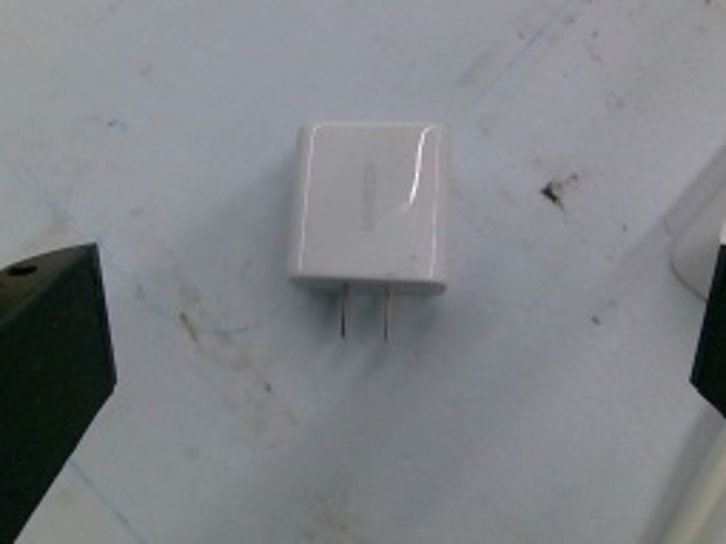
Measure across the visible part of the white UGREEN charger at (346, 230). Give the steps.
Physical size: about 4.3 cm
Edge pixels: (294, 230), (442, 230)
Size in the image = 442 - 294 = 148 px
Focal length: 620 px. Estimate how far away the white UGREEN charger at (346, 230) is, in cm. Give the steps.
Depth = focal length * physical size / size in the image = 620 * 4.3 / 148 = 18.0 cm
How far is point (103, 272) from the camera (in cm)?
21.1
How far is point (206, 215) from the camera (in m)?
0.212
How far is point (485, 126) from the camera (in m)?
0.211
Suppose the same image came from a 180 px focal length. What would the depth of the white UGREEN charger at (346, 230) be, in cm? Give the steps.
Depth = focal length * physical size / size in the image = 180 * 4.3 / 148 = 5.2 cm
